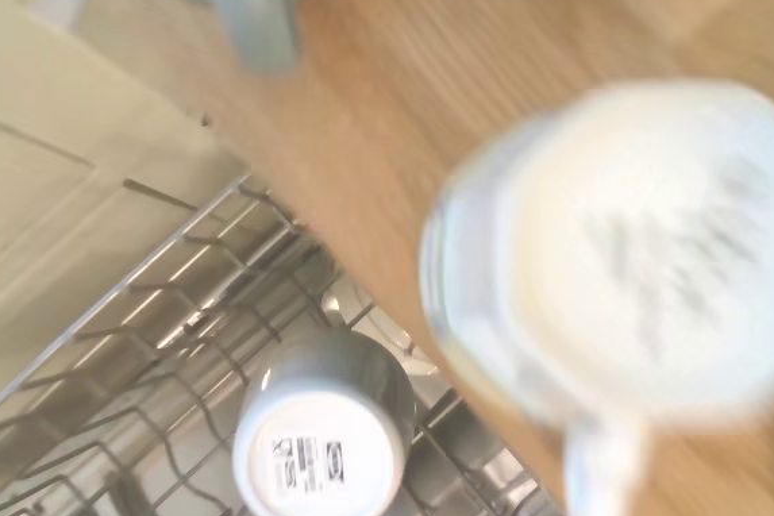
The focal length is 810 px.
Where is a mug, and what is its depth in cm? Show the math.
Location: (328, 416)
Edges: (248, 387), (399, 482)
Apparent size = sqrt((399 - 248)^2 + (482 - 387)^2) = 178 px
Physical size ≈ 10.0 cm
Depth = focal length * physical size / apparent size = 810 * 10.0 / 178 = 45.5 cm
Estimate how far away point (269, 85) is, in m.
0.228
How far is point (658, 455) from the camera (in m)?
0.213
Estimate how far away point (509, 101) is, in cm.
22.4
